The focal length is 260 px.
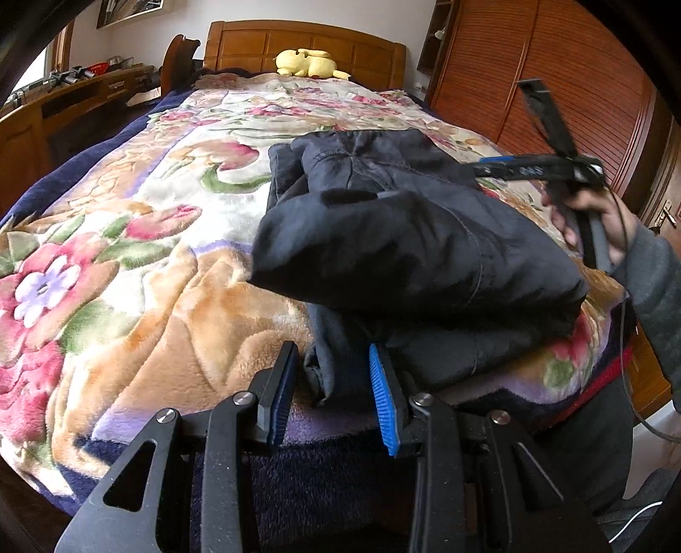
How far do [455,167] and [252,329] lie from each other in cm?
25.9

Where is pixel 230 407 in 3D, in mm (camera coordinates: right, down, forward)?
(-31, 36, 69)

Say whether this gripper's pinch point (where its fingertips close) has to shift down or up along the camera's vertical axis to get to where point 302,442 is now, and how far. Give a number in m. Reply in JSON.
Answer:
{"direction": "down", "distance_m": 0.032}

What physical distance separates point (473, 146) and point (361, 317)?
36.92 inches

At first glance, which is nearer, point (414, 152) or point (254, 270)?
point (254, 270)

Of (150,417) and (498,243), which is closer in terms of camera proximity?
(150,417)

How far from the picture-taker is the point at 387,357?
0.337 feet

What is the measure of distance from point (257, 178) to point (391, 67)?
1944 millimetres

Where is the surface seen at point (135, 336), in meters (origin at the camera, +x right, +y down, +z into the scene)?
(-0.110, 0.027, 0.114)

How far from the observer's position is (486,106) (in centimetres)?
97.4

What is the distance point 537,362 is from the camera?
16.3cm

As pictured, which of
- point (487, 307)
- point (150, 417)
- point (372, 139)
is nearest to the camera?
point (150, 417)

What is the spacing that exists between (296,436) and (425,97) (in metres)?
2.008

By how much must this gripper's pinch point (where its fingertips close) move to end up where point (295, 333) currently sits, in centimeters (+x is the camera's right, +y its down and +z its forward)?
(-2.0, -1.1, 0.3)

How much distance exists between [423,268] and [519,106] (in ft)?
4.488

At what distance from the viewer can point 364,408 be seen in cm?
11.3

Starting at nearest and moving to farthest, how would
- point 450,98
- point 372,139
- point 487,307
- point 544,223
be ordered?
1. point 487,307
2. point 372,139
3. point 544,223
4. point 450,98

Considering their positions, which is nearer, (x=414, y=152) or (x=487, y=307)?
(x=487, y=307)

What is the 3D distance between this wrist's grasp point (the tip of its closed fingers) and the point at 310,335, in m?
0.016

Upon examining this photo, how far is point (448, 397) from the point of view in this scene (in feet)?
0.427

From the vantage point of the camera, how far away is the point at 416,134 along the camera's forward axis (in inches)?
10.87

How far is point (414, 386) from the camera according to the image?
0.282 ft

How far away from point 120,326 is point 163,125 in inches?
25.17

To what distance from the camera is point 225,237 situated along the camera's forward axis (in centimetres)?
21.0

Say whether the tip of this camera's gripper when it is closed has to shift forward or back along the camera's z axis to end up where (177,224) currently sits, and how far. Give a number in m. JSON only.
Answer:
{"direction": "forward", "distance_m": 0.085}

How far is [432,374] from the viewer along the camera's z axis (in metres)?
0.122

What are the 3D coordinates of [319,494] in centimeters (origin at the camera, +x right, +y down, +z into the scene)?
(-0.6, 9.0, 8.8)
